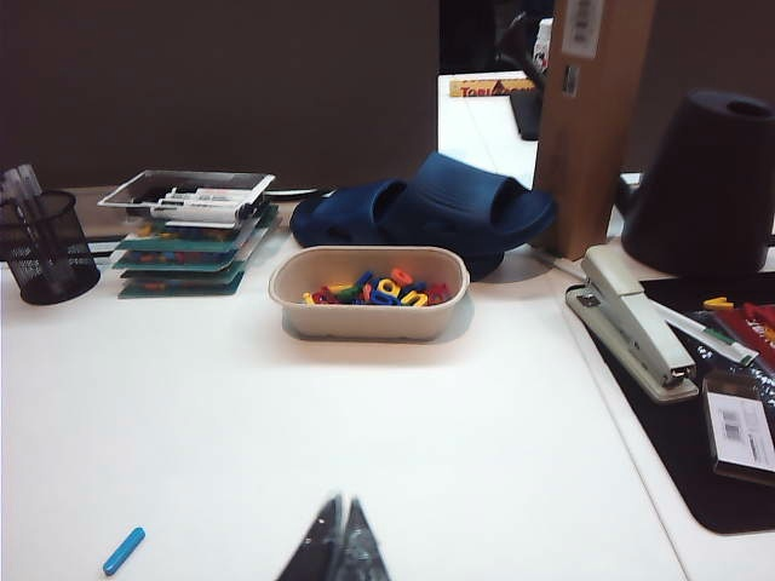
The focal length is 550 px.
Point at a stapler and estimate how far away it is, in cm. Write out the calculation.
Pixel: (614, 308)
Edges: (581, 265), (684, 399)
Apparent span = sqrt((684 - 581)^2 + (399 - 265)^2) = 169 px
Actual span: about 15.3 cm
Depth = focal length * actual span / apparent span = 550 * 15.3 / 169 = 49.8 cm
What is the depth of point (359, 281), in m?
0.578
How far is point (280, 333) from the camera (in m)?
0.546
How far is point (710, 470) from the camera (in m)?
0.388
